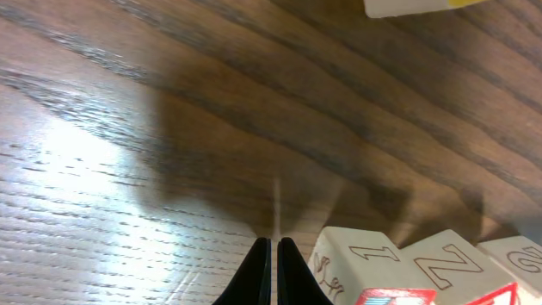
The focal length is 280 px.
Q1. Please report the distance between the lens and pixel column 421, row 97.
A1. 9.5 cm.

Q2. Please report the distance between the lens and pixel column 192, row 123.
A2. 8.1 cm.

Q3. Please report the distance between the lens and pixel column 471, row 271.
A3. 10.4 cm.

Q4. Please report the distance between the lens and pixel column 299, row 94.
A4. 8.5 cm.

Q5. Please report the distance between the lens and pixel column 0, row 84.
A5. 6.7 cm.

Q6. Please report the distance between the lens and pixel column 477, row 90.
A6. 10.0 cm.

